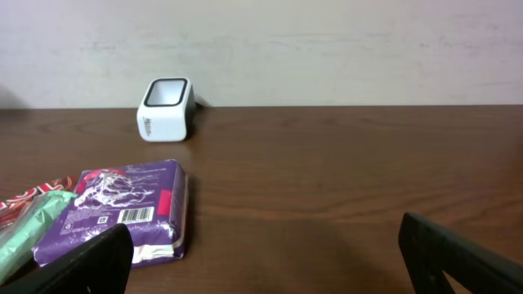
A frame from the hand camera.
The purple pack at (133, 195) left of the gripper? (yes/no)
Yes
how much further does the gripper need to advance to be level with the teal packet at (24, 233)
Approx. 14.0 cm
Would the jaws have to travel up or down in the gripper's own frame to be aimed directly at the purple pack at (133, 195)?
Down
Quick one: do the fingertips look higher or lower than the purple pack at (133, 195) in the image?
Lower
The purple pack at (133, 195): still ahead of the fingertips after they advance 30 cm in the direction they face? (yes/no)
No
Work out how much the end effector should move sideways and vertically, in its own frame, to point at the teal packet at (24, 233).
Left by 24.7 cm and down by 12.7 cm
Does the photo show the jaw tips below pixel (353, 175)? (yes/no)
Yes
